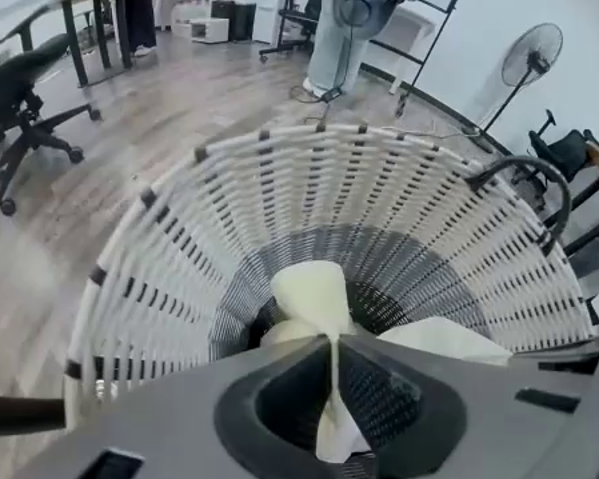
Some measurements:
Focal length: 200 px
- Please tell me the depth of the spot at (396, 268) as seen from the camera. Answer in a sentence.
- The distance from the camera to the spot at (396, 268) is 313 millimeters.
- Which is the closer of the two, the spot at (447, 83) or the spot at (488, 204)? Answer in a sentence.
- When the spot at (447, 83) and the spot at (488, 204) are compared by distance to the camera, the closer is the spot at (488, 204).
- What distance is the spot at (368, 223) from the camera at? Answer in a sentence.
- The camera is separated from the spot at (368, 223) by 258 millimeters.
